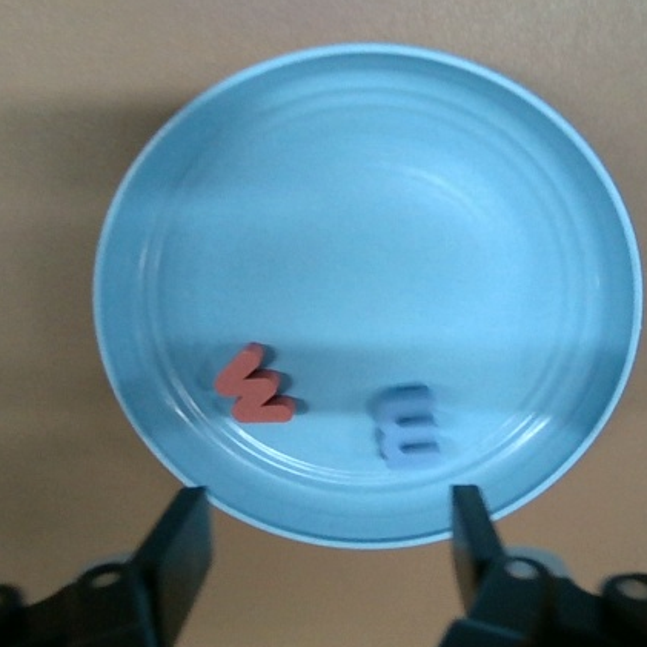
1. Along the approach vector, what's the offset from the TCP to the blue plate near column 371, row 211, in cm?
6.6
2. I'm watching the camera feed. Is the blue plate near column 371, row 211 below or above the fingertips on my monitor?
above
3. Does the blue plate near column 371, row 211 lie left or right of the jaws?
right
